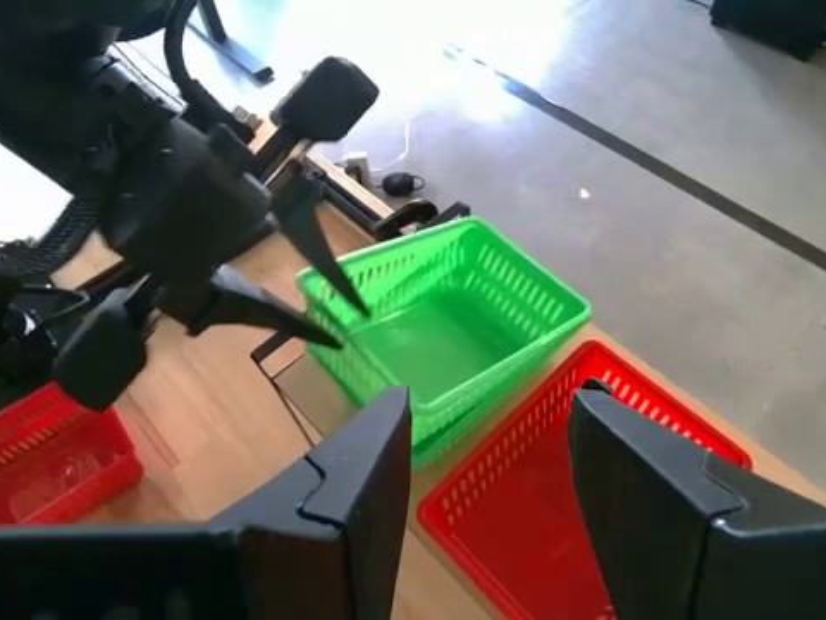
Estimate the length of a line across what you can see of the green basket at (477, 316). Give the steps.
Actual size ≈ 17.8 cm
Opposite edges: (347, 391), (505, 238)
Size in the image = √((505 - 347)² + (391 - 238)²) = 220 px
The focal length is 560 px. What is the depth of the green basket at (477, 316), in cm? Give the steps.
Depth = focal length · actual size / size in the image = 560 · 17.8 / 220 = 45.3 cm
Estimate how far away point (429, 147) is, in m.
2.187
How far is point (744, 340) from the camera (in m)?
1.642
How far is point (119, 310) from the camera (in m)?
0.263
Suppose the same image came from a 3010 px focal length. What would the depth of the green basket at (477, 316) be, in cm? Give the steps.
Depth = focal length · actual size / size in the image = 3010 · 17.8 / 220 = 243.5 cm
